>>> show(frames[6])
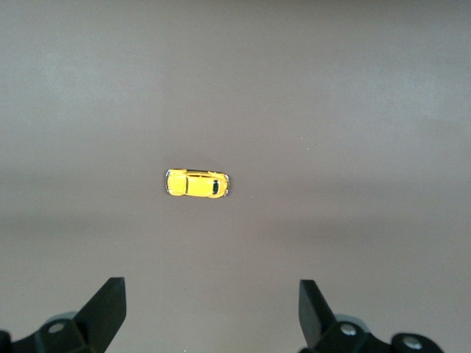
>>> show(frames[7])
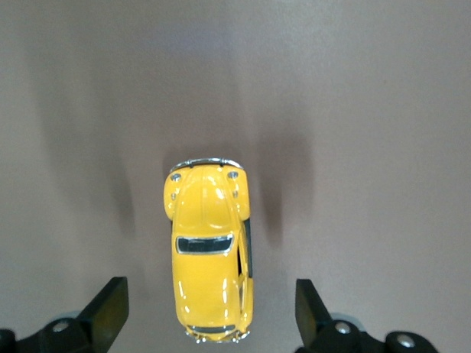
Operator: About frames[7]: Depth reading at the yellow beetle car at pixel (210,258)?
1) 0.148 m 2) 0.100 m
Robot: 1
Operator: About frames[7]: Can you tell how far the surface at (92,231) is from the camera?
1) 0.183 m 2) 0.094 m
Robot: 1
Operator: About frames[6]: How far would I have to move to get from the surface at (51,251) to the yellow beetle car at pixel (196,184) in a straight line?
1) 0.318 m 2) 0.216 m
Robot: 1
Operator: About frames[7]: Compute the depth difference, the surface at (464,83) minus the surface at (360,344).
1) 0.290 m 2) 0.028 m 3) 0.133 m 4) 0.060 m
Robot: 4
